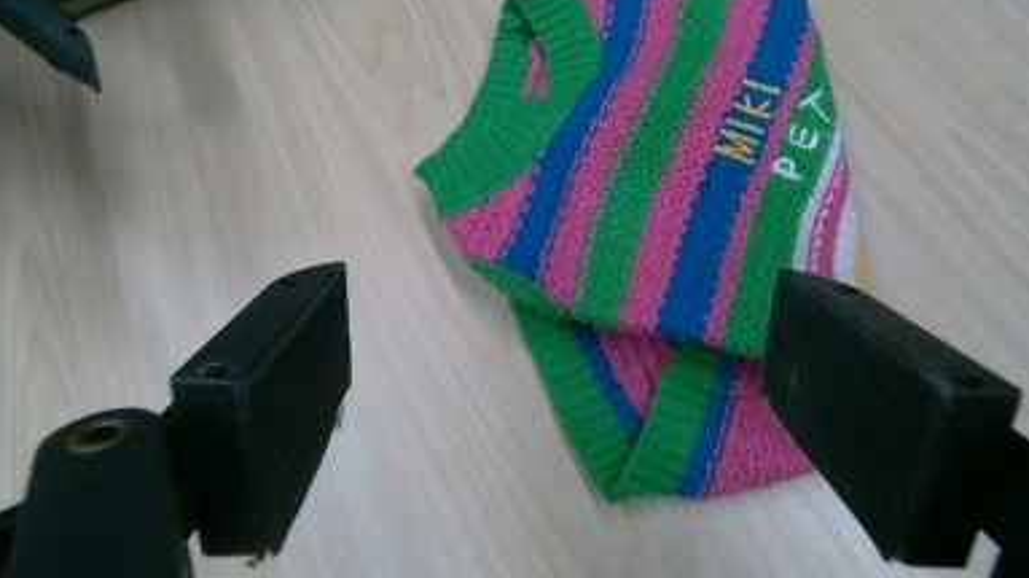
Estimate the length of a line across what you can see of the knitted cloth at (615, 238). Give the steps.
Real span ~ 12.7 cm
Opposite edges: (474, 267), (846, 193)
Span in pixels = sqrt((846 - 474)**2 + (267 - 193)**2) = 379 px
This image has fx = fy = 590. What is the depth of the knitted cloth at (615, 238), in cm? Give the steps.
Depth = focal length * real span / span in pixels = 590 * 12.7 / 379 = 19.8 cm
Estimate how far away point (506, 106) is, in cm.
23.2
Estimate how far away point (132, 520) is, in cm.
5.0
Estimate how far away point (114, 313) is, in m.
0.23
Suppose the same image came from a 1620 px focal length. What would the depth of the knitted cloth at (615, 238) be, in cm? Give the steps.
Depth = focal length * real span / span in pixels = 1620 * 12.7 / 379 = 54.3 cm
